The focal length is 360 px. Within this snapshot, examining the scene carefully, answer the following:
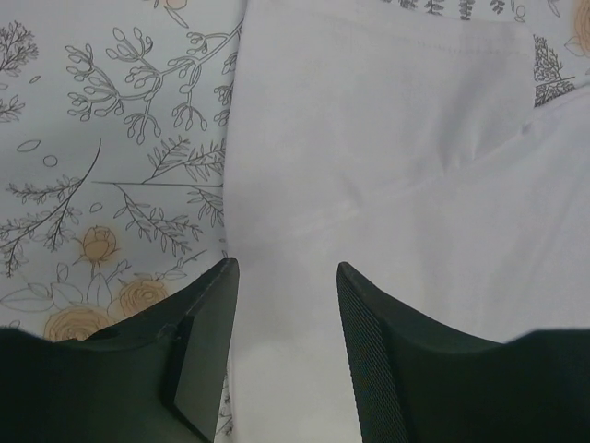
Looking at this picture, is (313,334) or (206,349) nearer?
(206,349)

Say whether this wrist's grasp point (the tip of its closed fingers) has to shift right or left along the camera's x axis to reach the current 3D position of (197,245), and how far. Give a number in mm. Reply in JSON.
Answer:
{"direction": "left", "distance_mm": 49}

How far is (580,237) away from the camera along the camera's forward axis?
25.3 centimetres

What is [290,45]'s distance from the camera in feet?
0.611

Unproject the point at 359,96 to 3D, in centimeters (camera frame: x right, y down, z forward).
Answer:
(3.9, -7.1, 19.9)

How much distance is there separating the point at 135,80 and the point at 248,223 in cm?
9.3

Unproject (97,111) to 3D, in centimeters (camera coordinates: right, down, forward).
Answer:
(-9.4, -5.6, 17.7)

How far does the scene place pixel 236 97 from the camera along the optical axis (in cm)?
18.7

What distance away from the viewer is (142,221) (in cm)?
19.4

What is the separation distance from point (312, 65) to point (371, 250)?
113mm

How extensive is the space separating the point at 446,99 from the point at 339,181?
79 mm

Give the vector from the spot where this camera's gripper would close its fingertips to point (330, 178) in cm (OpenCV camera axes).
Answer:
(2.6, -4.4, 5.8)

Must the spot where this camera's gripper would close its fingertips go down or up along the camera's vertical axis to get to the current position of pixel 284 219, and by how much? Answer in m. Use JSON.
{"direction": "up", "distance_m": 0.021}

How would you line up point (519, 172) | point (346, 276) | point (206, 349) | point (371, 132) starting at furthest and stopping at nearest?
1. point (519, 172)
2. point (371, 132)
3. point (346, 276)
4. point (206, 349)

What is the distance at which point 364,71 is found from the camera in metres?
0.196

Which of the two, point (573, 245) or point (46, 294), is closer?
point (46, 294)

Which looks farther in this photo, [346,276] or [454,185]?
[454,185]

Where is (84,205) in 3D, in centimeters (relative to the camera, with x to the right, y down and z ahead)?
(-10.6, -1.0, 18.7)

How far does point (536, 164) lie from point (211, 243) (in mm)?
212

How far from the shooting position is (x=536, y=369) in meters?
0.034

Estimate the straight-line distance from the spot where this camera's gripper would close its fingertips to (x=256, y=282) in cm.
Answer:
6.9

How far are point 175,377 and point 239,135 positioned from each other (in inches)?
5.64

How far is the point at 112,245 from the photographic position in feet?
0.638

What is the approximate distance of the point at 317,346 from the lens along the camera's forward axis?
0.767 ft

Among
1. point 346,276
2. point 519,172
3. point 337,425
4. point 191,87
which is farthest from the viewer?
point 337,425

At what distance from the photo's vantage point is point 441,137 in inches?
8.43

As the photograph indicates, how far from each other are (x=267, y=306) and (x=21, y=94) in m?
0.167
